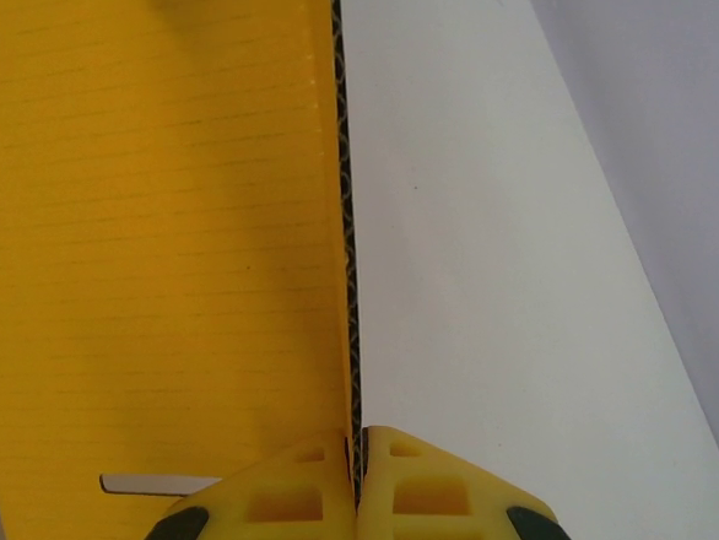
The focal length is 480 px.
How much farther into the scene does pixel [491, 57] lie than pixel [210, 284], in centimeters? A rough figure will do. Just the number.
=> 22
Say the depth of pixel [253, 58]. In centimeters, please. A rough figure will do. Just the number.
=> 10
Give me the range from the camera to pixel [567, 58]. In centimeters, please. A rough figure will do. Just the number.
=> 39
